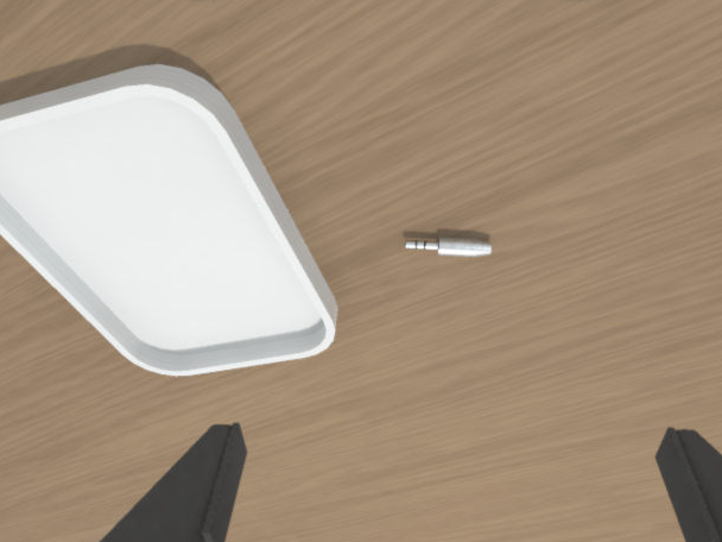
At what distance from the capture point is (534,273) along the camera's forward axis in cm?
25.8

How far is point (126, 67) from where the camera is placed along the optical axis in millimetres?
202

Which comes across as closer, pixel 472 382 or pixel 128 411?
pixel 472 382

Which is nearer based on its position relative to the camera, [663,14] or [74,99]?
[663,14]

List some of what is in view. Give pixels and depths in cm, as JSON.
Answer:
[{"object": "plug", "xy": [453, 246], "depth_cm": 24.1}, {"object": "tray", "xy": [150, 219], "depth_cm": 24.6}]

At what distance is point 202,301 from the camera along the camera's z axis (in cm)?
28.1

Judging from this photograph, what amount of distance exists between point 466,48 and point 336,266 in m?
0.111

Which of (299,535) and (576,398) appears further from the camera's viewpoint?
(299,535)

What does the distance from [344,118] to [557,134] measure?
0.075 metres

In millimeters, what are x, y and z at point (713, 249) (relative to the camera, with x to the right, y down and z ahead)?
(147, -9, 241)

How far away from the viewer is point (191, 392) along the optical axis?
34.4cm

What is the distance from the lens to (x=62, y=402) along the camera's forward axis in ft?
1.179

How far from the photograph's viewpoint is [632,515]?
17.04 inches

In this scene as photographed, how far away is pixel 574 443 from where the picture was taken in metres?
0.362

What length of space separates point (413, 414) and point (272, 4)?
0.239 metres

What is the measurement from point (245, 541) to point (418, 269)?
357 millimetres

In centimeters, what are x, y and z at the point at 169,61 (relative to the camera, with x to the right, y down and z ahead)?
(-6.2, -6.8, 19.9)

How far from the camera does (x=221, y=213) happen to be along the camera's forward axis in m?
0.241
